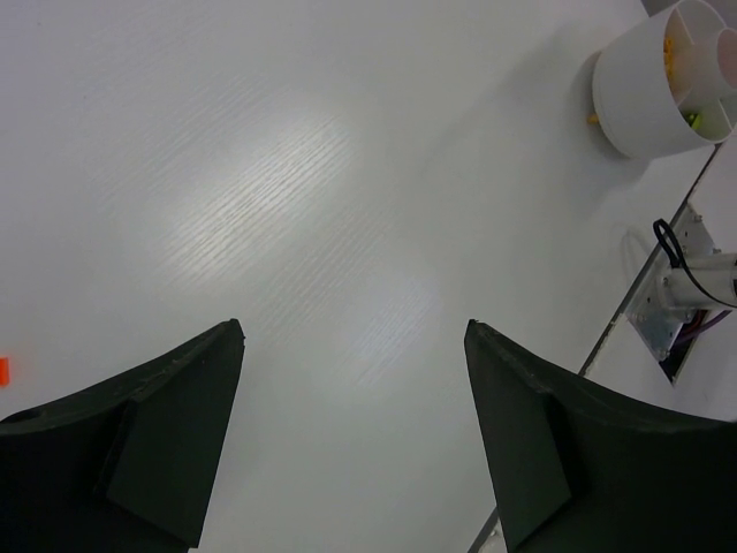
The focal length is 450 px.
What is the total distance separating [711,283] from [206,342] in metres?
0.57

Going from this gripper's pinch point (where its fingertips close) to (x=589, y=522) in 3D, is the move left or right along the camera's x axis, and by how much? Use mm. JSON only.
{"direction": "right", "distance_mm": 40}

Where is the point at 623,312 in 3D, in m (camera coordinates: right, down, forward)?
(0.294, 0.042, 0.525)

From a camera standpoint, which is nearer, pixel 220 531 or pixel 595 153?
pixel 220 531

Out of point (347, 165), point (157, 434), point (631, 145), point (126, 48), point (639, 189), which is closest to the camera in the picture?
point (157, 434)

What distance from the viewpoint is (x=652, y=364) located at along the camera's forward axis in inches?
21.24

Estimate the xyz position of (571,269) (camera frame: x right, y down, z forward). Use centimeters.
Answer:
(21.7, -0.9, 49.1)

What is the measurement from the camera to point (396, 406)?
0.38 metres

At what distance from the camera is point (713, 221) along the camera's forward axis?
61.9 centimetres

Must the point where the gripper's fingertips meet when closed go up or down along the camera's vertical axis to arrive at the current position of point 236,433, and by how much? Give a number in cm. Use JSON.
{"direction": "down", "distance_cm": 9.4}

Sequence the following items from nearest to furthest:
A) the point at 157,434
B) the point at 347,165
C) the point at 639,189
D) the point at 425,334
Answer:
the point at 157,434 < the point at 347,165 < the point at 425,334 < the point at 639,189

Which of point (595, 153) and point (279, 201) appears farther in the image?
point (595, 153)

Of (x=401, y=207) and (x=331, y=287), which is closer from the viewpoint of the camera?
(x=331, y=287)

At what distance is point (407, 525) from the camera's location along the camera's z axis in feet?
1.25

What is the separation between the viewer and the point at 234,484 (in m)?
0.32

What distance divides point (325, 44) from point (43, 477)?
0.38 meters

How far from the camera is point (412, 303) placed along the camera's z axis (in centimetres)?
39.5

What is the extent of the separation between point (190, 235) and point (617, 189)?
1.575ft

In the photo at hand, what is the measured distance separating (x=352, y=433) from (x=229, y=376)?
0.24 m

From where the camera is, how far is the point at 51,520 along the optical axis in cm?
6.5

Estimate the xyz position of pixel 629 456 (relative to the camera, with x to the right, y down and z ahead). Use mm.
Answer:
(32, 22, 55)

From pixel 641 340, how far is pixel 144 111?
1.836ft

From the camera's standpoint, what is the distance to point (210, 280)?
1.048 ft

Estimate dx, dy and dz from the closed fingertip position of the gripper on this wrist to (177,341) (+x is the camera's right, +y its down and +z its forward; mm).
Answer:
(-127, 26, 159)

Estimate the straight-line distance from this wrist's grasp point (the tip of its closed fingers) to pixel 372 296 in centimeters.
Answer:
22.8

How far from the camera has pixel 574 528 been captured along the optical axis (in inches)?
2.91

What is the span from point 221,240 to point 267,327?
72 millimetres
